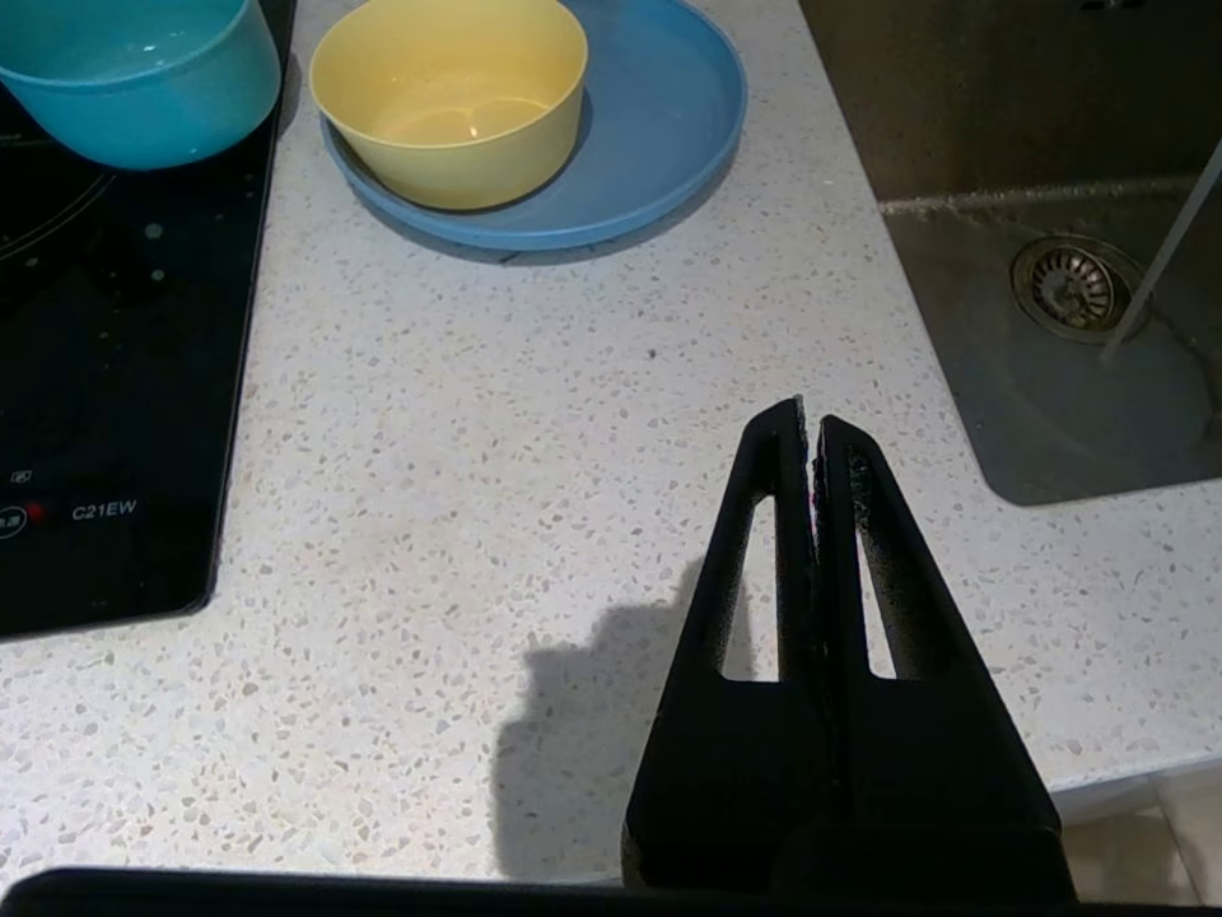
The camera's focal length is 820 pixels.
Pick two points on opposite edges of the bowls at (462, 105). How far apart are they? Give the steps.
Real size ≈ 11.2 cm
Edges: (317, 105), (579, 105)
Size in the image = 579 − 317 = 262 px
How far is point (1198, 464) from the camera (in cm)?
57.5
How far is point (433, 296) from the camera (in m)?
0.35
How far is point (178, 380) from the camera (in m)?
0.32
